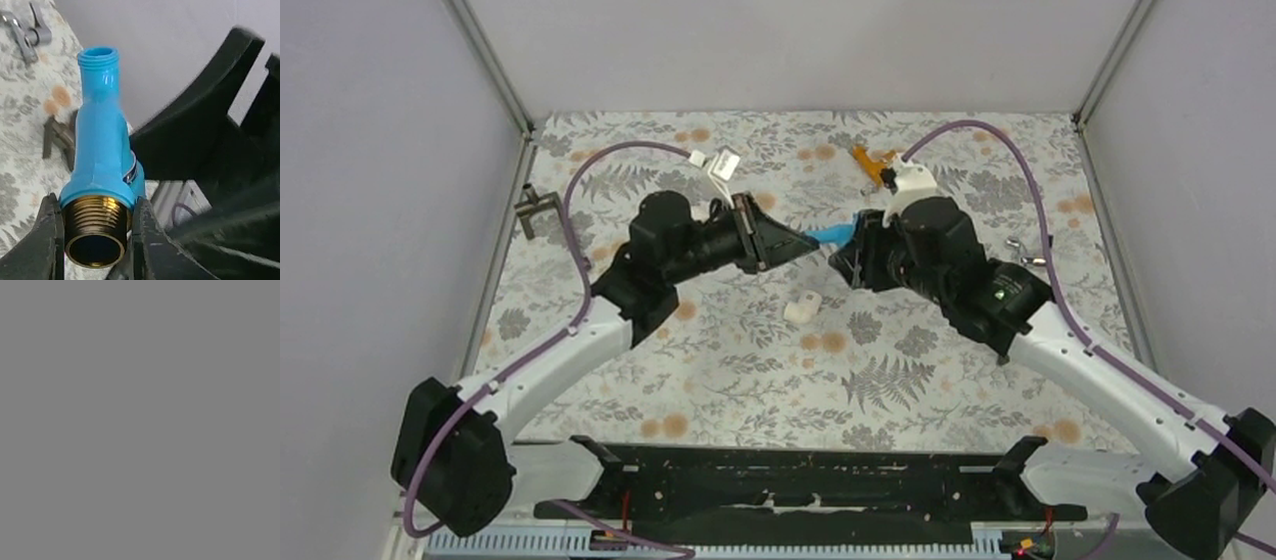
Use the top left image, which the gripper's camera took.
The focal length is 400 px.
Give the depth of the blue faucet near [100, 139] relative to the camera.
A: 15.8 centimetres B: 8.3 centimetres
A
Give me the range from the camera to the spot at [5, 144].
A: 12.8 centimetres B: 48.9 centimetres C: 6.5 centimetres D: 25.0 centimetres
B
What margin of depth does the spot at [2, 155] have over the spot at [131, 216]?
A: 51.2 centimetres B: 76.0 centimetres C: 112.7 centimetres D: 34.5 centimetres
D
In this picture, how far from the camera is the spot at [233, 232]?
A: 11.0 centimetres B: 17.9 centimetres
B
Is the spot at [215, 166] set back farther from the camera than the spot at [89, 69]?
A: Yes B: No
A
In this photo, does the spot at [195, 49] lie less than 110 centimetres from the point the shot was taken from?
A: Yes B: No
A
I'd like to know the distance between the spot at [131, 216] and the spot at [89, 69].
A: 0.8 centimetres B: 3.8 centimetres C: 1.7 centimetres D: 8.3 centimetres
D
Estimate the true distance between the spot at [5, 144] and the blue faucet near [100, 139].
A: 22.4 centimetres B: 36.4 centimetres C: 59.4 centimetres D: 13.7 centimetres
B
